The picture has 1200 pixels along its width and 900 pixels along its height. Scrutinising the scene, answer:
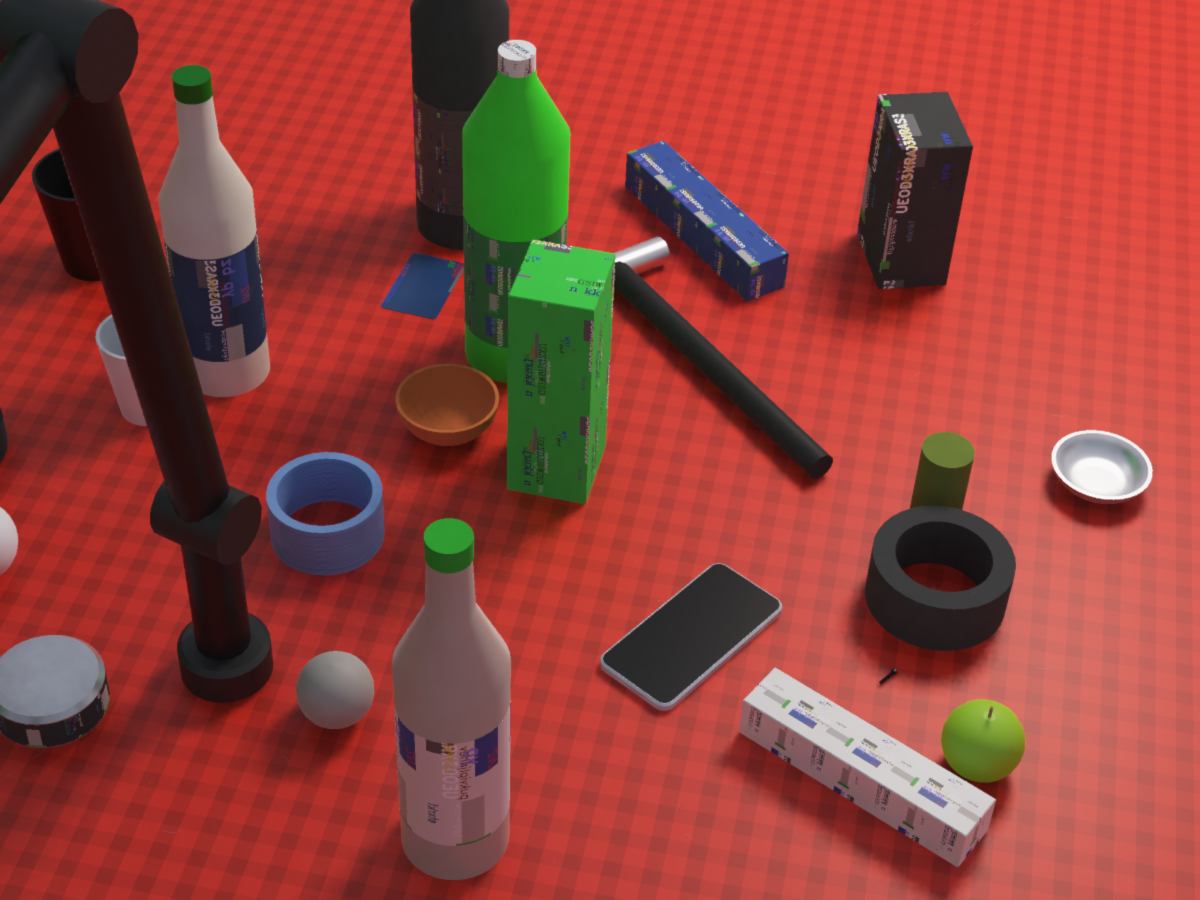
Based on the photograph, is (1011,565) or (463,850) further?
(1011,565)

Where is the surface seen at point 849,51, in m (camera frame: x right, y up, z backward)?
(0.270, 0.431, -2.190)

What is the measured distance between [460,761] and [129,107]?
1013 mm

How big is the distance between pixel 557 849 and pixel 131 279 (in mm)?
503

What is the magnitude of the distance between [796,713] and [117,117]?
0.654 m

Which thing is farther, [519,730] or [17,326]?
[17,326]

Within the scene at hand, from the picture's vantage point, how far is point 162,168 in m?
1.989

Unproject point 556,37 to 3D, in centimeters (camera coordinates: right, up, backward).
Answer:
(-4.7, 44.6, -219.0)

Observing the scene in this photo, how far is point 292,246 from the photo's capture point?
6.254ft

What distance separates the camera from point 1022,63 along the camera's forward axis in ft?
7.169

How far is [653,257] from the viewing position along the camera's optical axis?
188.2 centimetres

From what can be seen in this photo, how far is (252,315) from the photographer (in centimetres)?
170.9

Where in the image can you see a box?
(867, 766)

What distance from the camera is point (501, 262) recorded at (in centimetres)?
168.6

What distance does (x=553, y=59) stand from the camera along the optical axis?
7.079 feet

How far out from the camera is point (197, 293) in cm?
167.2

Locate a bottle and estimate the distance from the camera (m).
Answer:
[508, 197], 1.639 m

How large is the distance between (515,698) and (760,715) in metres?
0.186

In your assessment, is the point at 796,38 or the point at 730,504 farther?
the point at 796,38
